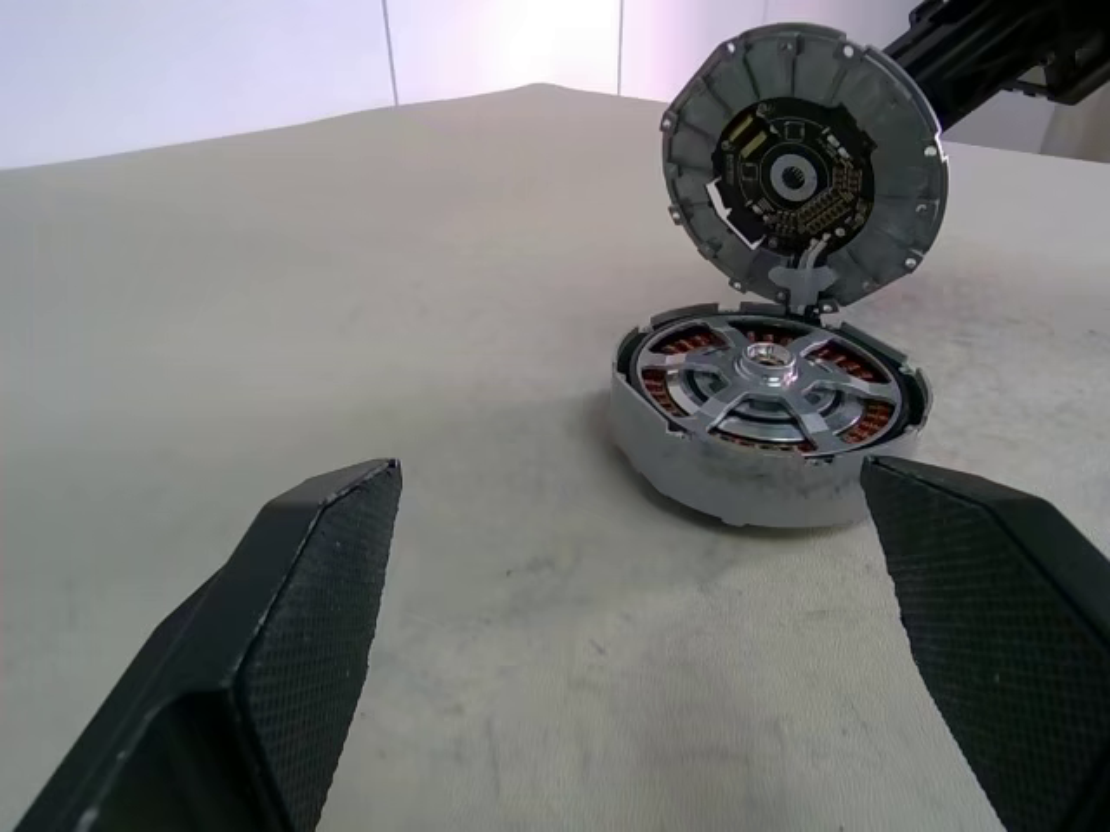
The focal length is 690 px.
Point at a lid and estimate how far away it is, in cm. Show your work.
Location: (807, 165)
Opposite edges: (707, 60), (906, 271)
Size in the image = sqrt((906 - 707)**2 + (271 - 60)**2) = 290 px
Actual size ~ 9.1 cm
Distance from the camera = focal length * actual size / size in the image = 690 * 9.1 / 290 = 21.7 cm
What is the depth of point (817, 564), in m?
0.182
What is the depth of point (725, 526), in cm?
19.5
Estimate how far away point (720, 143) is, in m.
0.219
